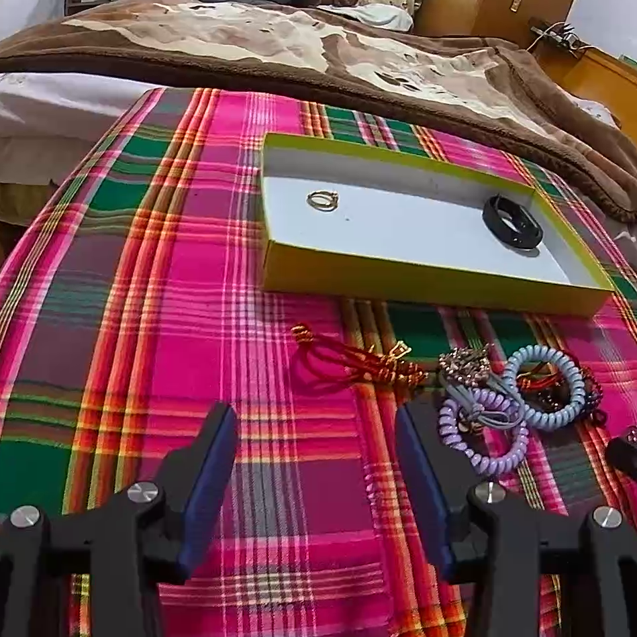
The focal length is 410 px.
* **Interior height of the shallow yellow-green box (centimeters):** 3.1 cm
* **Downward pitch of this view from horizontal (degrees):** 46°
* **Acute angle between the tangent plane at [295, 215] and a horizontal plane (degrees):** 1°
